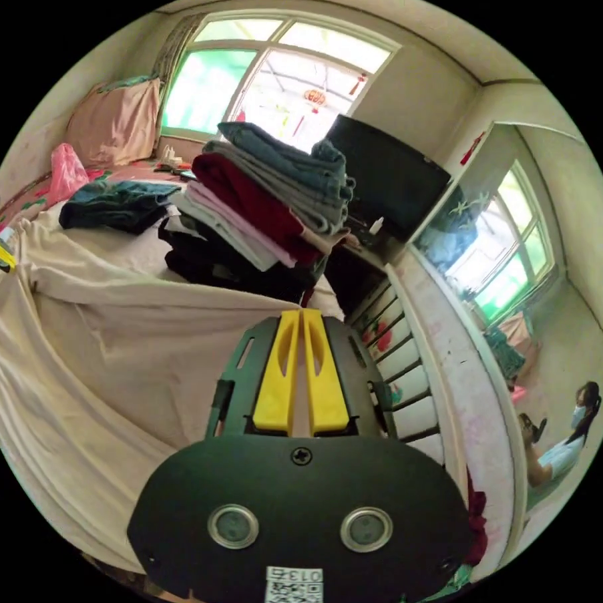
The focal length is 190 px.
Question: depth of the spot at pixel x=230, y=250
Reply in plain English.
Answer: The distance from the camera to the spot at pixel x=230, y=250 is 0.368 meters.

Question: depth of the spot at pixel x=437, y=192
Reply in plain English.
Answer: The distance from the camera to the spot at pixel x=437, y=192 is 0.956 meters.

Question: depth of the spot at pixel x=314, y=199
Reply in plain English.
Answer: The distance from the camera to the spot at pixel x=314, y=199 is 0.347 meters.

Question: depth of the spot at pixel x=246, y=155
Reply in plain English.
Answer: The distance from the camera to the spot at pixel x=246, y=155 is 0.320 meters.

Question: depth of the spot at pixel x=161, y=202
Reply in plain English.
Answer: The distance from the camera to the spot at pixel x=161, y=202 is 0.443 meters.

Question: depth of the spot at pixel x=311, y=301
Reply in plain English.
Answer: The distance from the camera to the spot at pixel x=311, y=301 is 0.611 meters.

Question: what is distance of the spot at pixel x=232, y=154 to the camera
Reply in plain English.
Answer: From the lens, the spot at pixel x=232, y=154 is about 0.319 meters away.

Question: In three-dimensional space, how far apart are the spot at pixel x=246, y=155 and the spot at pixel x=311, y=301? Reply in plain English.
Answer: The vector from the spot at pixel x=246, y=155 to the spot at pixel x=311, y=301 has a length of 0.453 meters.

